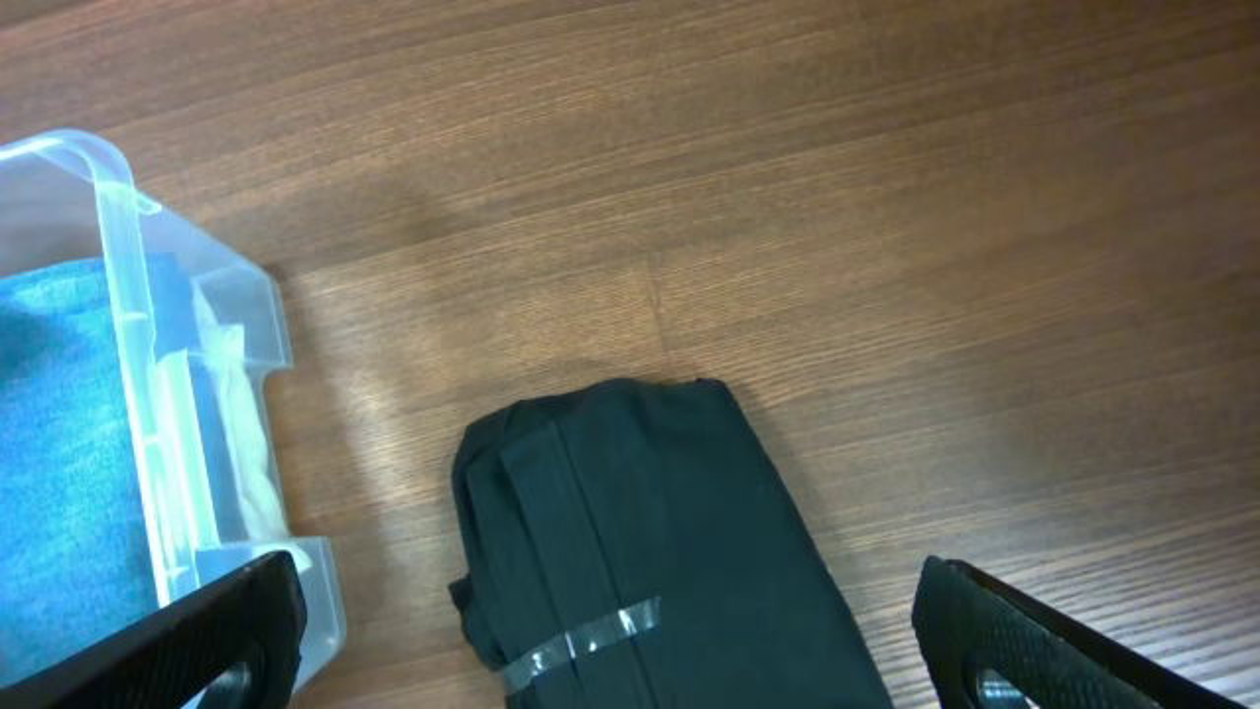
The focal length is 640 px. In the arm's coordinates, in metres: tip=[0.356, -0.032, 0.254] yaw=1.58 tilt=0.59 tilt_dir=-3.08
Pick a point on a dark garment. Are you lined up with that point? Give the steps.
Dark garment: pixel (623, 503)
Spot straight below the gripper: (641, 494)
Error right in the picture ≈ -0.009 m
Error up in the picture ≈ -0.004 m
Picture right, in the arm's axes = (cos(yaw), sin(yaw)) = (cos(1.58), sin(1.58)) = (-0.009, 1.000)
Picture up, in the arm's axes = (-sin(yaw), cos(yaw)) = (-1.000, -0.009)
Move = error right × picture right + error up × picture up = -0.009 × (-0.009, 1.000) + (-0.004) × (-1.000, -0.009) = (0.004, -0.009) m
Target = tip + move = (0.356, -0.032) + (0.004, -0.009) = (0.360, -0.041) m
Distance to move = √(0.004² + (-0.009)²) = 0.010 m
Lined up (within 0.02 m)? 0.010 < 0.02, so yes
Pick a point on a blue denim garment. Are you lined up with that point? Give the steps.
Blue denim garment: pixel (75, 572)
Spot straight below the gripper: (641, 494)
Error right in the picture ≈ -0.241 m
Error up in the picture ≈ -0.031 m
Picture right, in the arm's axes = (cos(yaw), sin(yaw)) = (cos(1.58), sin(1.58)) = (-0.009, 1.000)
Picture up, in the arm's axes = (-sin(yaw), cos(yaw)) = (-1.000, -0.009)
Move = error right × picture right + error up × picture up = -0.241 × (-0.009, 1.000) + (-0.031) × (-1.000, -0.009) = (0.033, -0.241) m
Target = tip + move = (0.356, -0.032) + (0.033, -0.241) = (0.389, -0.273) m
Distance to move = √(0.033² + (-0.241)²) = 0.243 m
Lined up (within 0.02 m)? 0.243 ≥ 0.02, so no
